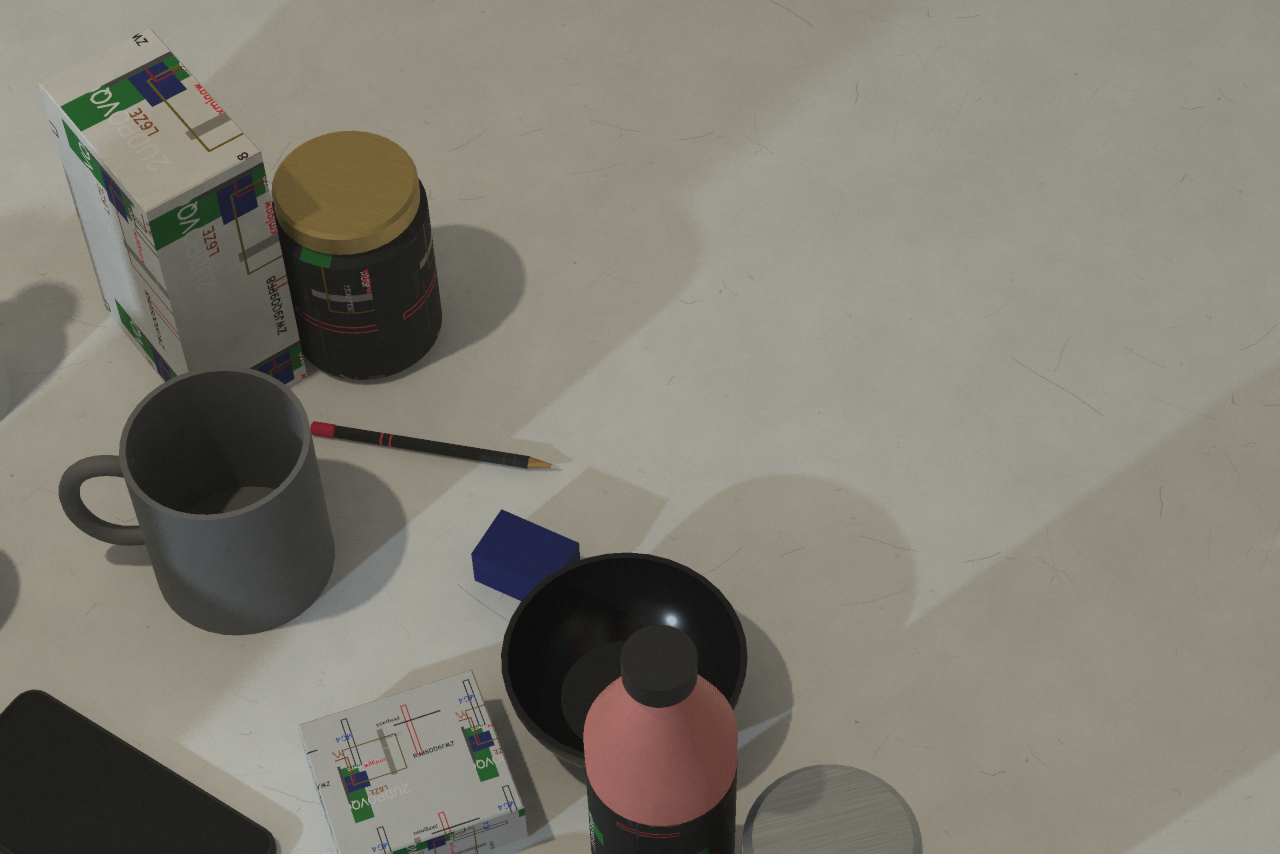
What's the distance to the pencil near (427, 446) from the camera position in centimeters? Roughly 126 centimeters
Let me know the depth of the box near (415, 773). Measure in centimeters. Roughly 113 centimeters
At what distance from the camera does the mug near (218, 469) appear in centimeters? Roughly 124 centimeters
